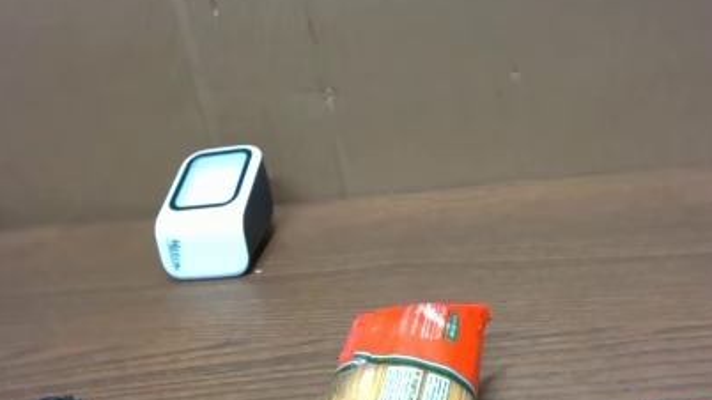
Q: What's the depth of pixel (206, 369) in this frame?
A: Pixel (206, 369) sits 41.3 centimeters from the camera.
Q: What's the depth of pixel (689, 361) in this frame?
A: Pixel (689, 361) sits 33.3 centimeters from the camera.
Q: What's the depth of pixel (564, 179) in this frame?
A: Pixel (564, 179) sits 59.3 centimeters from the camera.
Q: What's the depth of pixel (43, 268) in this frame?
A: Pixel (43, 268) sits 63.0 centimeters from the camera.
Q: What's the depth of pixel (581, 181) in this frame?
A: Pixel (581, 181) sits 58.1 centimeters from the camera.
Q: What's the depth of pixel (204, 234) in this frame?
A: Pixel (204, 234) sits 51.8 centimeters from the camera.
